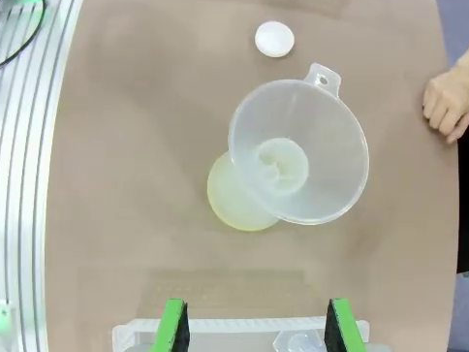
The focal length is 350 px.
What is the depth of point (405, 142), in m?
0.471
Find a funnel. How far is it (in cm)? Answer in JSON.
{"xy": [294, 166], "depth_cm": 27.6}
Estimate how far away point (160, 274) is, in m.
0.422
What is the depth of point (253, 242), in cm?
43.8
